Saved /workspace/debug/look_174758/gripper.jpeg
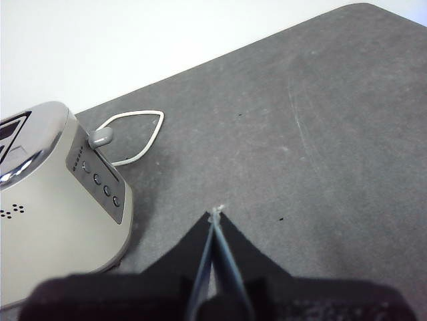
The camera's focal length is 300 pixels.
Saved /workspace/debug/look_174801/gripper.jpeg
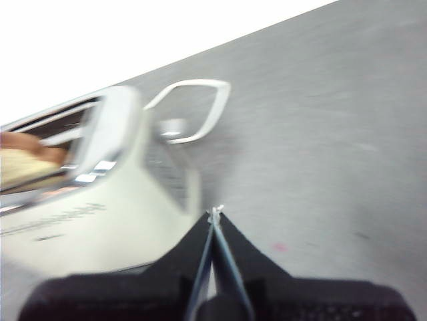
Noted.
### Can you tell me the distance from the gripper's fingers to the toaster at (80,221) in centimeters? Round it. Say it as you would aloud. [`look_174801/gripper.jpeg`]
twenty-one centimetres

